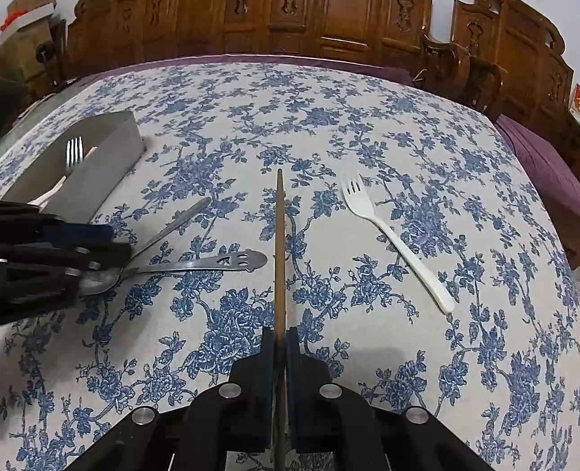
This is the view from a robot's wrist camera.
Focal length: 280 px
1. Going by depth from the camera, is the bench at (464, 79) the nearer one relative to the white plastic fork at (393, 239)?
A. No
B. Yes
A
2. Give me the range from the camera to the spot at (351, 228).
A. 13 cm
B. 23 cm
B
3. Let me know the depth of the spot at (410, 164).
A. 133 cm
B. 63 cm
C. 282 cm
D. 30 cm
D
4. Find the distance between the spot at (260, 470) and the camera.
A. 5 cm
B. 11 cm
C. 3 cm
B
